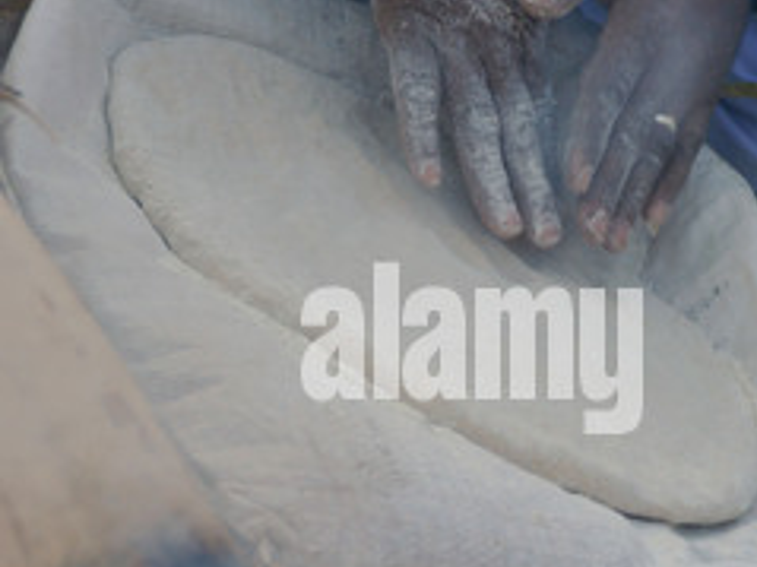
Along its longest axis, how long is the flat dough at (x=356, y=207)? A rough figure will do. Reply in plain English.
The true length of the flat dough at (x=356, y=207), not its pixel size, is 15 inches.
